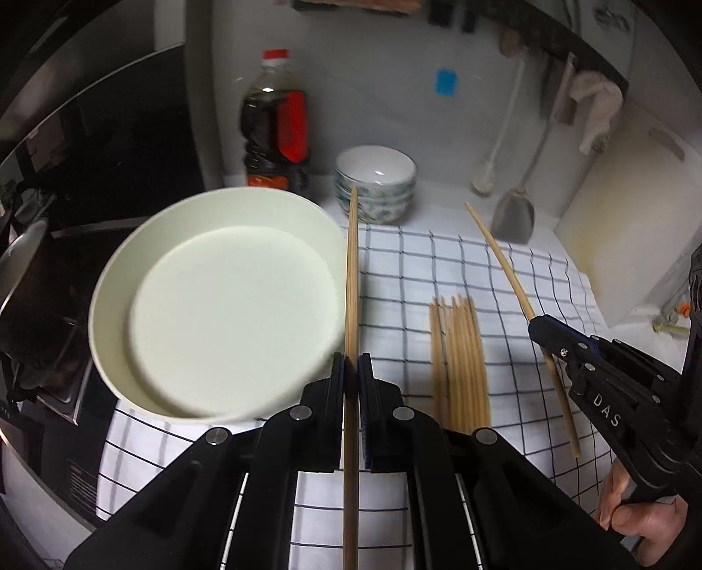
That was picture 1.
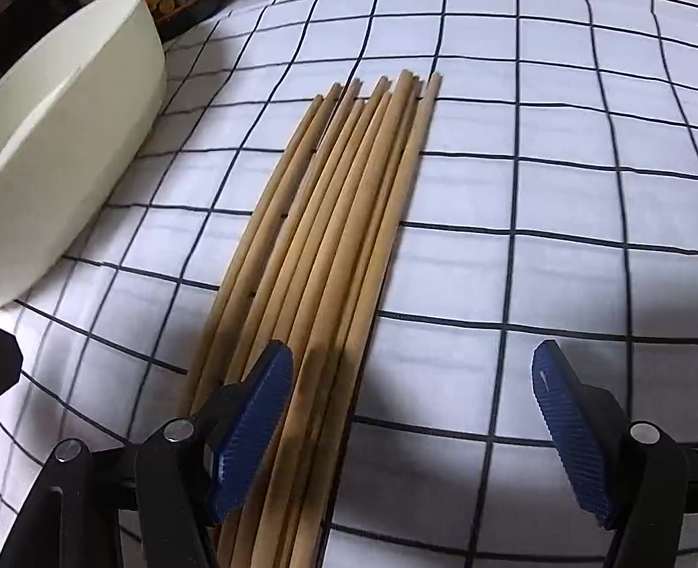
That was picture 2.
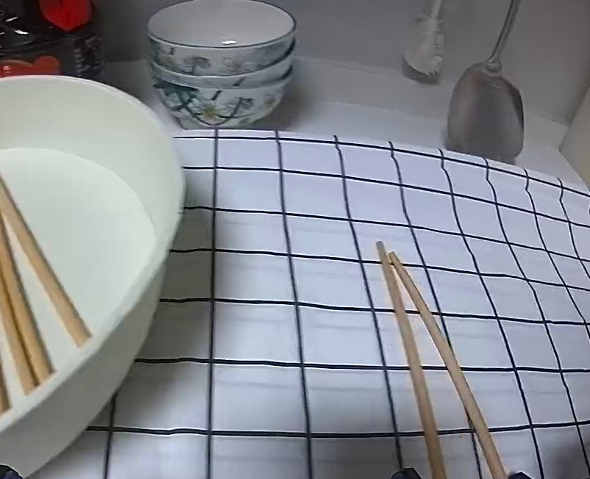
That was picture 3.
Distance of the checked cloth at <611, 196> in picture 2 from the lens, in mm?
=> Roughly 143 mm from the viewpoint.
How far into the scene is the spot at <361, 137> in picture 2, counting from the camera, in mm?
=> The camera is 188 mm from the spot at <361, 137> in picture 2.
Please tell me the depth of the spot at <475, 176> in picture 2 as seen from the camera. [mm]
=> Roughly 164 mm.
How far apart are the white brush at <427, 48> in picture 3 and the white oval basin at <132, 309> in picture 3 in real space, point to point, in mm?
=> 414 mm
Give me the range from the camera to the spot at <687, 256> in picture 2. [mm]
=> It's roughly 123 mm from the lens.
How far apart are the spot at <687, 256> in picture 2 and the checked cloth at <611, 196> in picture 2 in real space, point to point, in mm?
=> Estimated: 42 mm.
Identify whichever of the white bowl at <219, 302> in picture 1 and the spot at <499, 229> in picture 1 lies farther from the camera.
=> The spot at <499, 229> in picture 1 lies farther out.
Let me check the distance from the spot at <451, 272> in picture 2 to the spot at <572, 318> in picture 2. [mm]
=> ~48 mm
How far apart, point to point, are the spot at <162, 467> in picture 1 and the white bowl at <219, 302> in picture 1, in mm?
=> It's about 191 mm.
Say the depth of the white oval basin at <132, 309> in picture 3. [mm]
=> 140 mm, roughly.
